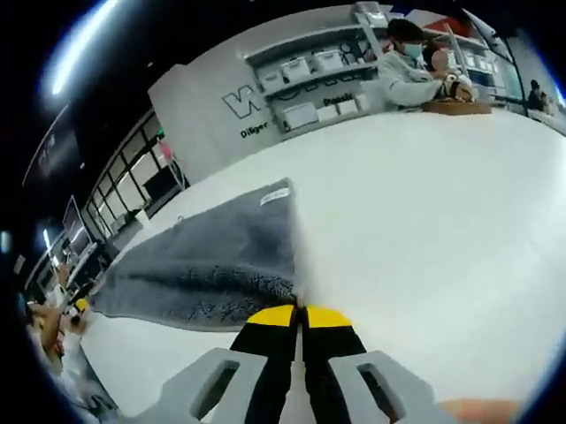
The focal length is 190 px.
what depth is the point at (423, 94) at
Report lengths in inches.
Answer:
23.9 in
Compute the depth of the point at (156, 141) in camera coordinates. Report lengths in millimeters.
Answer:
2869 mm
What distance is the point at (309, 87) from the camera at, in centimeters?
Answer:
212.2 cm
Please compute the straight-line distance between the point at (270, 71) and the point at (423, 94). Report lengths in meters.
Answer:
2.198 m
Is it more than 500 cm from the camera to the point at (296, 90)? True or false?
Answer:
false
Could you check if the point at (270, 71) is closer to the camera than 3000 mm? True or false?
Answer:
true
